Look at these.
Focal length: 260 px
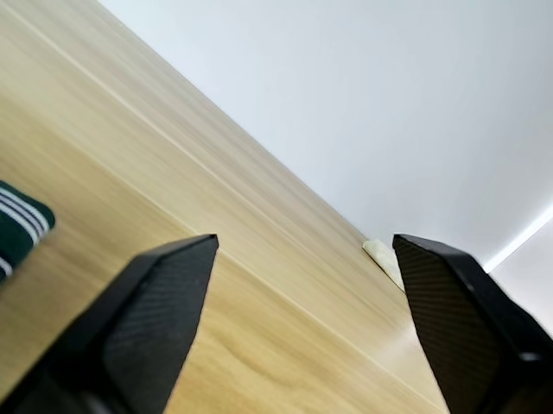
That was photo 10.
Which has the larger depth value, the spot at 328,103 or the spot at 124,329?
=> spot at 328,103
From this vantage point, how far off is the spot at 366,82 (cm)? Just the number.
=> 56.3
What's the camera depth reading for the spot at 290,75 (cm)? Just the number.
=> 55.0
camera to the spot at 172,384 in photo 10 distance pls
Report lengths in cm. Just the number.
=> 7.8
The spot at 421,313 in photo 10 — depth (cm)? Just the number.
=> 7.9
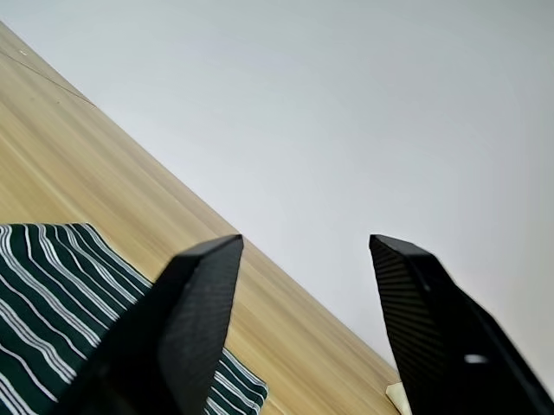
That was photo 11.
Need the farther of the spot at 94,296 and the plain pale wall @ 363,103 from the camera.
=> plain pale wall @ 363,103
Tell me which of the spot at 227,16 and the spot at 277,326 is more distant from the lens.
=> spot at 227,16
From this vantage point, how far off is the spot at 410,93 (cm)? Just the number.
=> 57.8
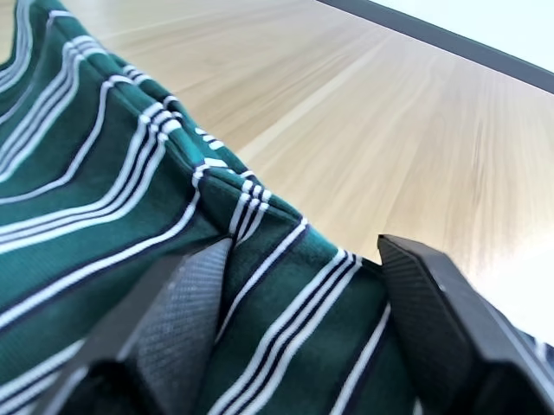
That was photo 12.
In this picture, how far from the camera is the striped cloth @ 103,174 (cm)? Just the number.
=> 11.0
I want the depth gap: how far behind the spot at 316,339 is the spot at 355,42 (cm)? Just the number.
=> 26.3
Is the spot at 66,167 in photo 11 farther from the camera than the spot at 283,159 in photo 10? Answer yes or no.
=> no
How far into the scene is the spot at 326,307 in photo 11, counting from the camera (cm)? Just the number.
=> 65.4
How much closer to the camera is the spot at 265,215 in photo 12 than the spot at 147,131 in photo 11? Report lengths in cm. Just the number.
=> 55.1
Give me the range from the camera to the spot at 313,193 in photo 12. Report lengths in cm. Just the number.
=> 15.6
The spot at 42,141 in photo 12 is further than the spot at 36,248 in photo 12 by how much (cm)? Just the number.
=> 3.4
